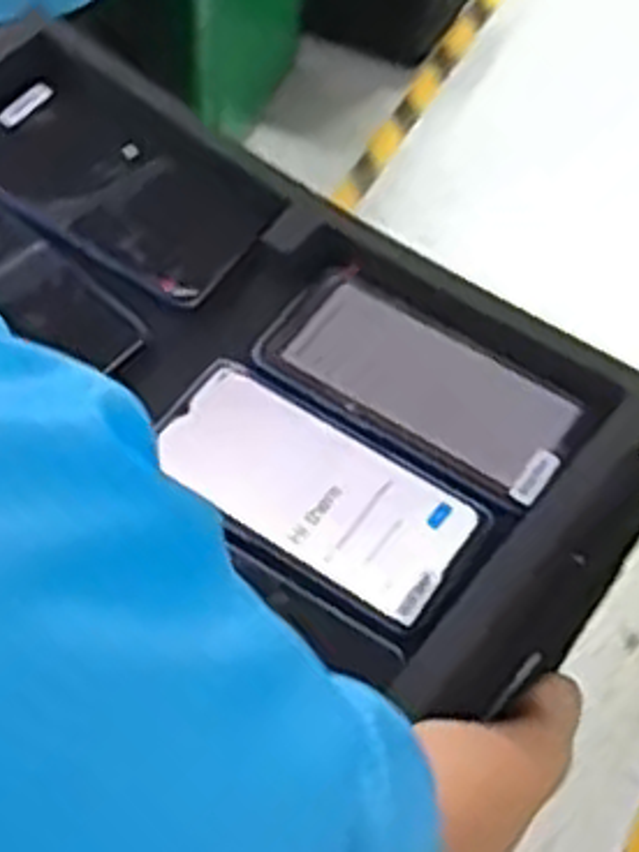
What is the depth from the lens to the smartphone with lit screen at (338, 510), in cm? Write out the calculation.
Opposite edges: (186, 400), (448, 569)
Actual span across the line of sight ≈ 14.9 cm
Span in pixels = sqrt((448 - 186)^2 + (569 - 400)^2) = 312 px
Focal length ≈ 1330 px
Distance = focal length * actual span / span in pixels = 1330 * 14.9 / 312 = 63.5 cm
